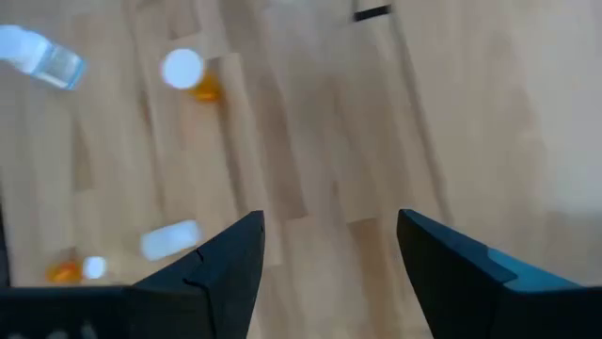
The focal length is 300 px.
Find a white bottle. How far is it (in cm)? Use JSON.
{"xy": [42, 59], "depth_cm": 35.5}
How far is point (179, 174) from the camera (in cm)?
39.7
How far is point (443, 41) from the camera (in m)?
0.233
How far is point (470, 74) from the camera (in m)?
0.229
